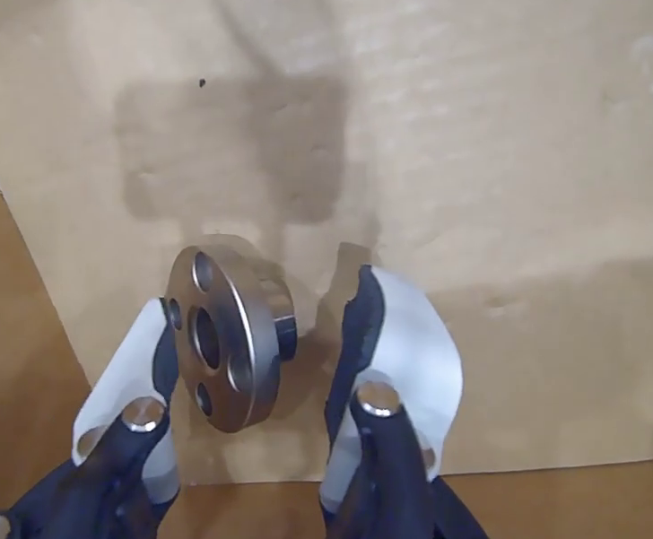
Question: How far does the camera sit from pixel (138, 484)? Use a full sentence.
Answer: The camera is separated from pixel (138, 484) by 7.4 cm.

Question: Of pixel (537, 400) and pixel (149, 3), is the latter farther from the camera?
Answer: no

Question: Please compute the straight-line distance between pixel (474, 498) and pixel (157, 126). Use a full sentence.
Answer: A string stretched from pixel (474, 498) to pixel (157, 126) would measure 16.9 cm.

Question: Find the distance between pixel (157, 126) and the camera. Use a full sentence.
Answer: The picture puts pixel (157, 126) at a depth of 12.4 cm.

